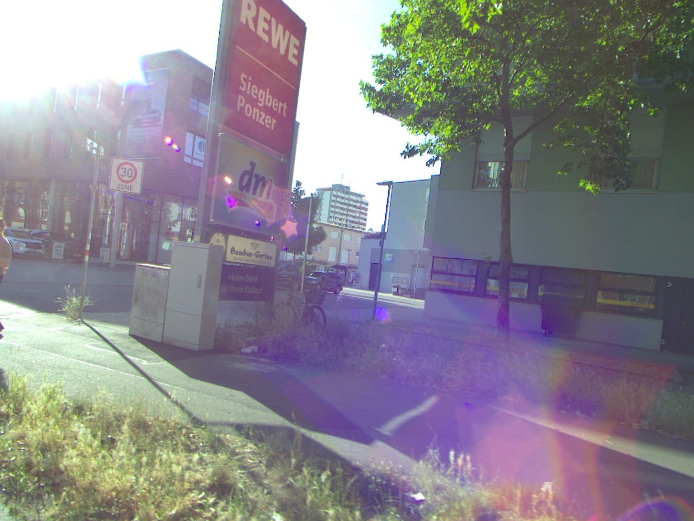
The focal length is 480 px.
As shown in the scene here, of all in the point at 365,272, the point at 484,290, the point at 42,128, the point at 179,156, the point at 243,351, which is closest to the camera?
the point at 243,351

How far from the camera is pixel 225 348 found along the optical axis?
7.36m

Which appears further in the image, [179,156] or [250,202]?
[179,156]

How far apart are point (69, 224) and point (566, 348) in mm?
33640

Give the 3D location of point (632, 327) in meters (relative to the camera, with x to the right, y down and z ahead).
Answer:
(9.63, 2.22, 17.14)

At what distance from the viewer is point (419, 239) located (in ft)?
169

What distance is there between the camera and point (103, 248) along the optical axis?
111ft

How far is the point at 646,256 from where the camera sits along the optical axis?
1715 cm

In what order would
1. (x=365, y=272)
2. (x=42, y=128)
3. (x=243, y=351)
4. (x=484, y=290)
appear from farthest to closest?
(x=365, y=272) → (x=42, y=128) → (x=484, y=290) → (x=243, y=351)

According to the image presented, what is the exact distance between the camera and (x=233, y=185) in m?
8.28

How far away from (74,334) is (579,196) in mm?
17047

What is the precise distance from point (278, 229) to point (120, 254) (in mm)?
27617

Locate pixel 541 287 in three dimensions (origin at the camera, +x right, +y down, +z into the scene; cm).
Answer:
(721, 98, 1864)

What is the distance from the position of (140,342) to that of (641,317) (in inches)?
645

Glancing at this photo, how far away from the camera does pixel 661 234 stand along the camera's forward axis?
55.8 ft

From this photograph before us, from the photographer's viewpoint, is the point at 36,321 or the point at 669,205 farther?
the point at 669,205

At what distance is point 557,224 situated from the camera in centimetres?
1850

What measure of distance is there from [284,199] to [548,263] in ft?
40.8

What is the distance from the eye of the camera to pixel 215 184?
25.9 ft

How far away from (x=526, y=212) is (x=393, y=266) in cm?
3471

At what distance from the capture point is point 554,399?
6.10 m

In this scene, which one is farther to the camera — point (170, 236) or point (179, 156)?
point (170, 236)

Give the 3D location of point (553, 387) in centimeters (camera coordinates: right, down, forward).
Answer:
(266, 159, 646)
